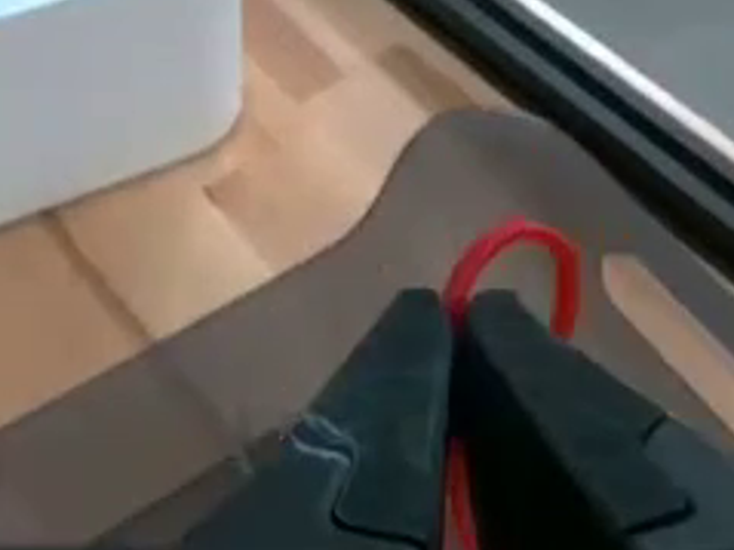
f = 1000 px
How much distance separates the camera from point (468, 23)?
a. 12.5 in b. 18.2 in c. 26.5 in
a
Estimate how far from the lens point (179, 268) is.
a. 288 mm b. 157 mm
a
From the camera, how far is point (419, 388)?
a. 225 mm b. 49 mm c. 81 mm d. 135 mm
c
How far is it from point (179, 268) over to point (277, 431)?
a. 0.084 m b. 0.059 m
b
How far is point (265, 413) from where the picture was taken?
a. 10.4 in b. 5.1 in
a
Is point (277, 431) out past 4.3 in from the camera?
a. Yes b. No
a
